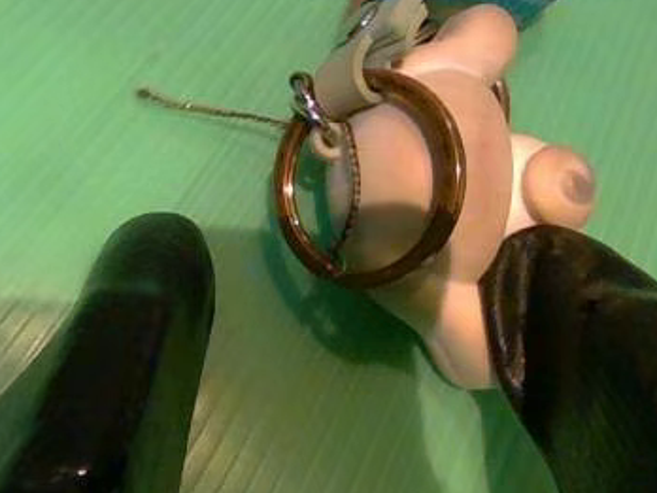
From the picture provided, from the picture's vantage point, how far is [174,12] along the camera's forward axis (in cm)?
13.4

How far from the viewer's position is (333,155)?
102mm

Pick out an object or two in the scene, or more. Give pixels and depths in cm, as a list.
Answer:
- keys [423,178]: 9.5 cm

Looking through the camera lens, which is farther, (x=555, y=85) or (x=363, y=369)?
(x=555, y=85)

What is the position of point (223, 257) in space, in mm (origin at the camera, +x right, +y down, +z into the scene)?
(-16, 2, 115)

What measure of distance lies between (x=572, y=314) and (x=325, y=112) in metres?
0.04

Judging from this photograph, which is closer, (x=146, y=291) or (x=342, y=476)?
(x=146, y=291)

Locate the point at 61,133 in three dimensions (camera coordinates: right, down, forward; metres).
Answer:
(-0.042, -0.018, 0.117)

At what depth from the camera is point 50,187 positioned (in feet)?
0.37

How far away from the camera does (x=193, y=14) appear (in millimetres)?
135

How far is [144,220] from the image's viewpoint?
0.10 metres

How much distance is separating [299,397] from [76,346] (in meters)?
0.04

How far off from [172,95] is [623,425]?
0.09m

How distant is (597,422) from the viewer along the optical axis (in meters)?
0.08

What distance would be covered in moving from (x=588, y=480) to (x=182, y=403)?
4.4cm

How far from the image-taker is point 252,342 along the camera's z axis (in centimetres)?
11.0

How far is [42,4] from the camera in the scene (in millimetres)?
127

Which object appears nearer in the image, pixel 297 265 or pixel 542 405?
pixel 542 405
